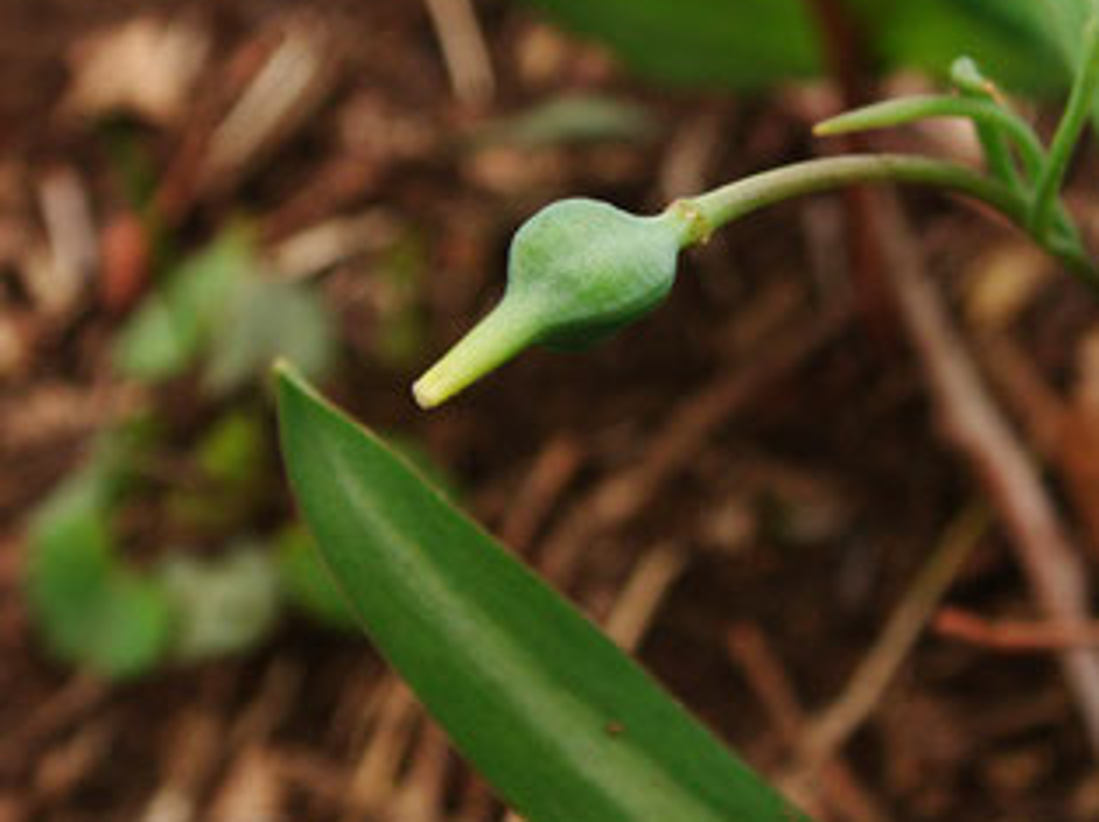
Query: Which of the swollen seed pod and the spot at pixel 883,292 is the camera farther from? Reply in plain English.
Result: Measured from the camera, the farther of the swollen seed pod and the spot at pixel 883,292 is the spot at pixel 883,292.
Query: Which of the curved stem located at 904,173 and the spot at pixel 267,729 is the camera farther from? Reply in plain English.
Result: Measured from the camera, the farther of the curved stem located at 904,173 and the spot at pixel 267,729 is the spot at pixel 267,729.
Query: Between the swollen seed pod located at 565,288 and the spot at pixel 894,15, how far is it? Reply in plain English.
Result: The 3D distance between the spot at pixel 894,15 and the swollen seed pod located at 565,288 comes to 20.2 cm.
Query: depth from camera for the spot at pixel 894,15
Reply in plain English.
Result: From where the picture was taken, the spot at pixel 894,15 is about 40.6 cm away.
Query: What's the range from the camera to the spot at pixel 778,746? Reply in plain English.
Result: The range from the camera to the spot at pixel 778,746 is 38.8 cm.
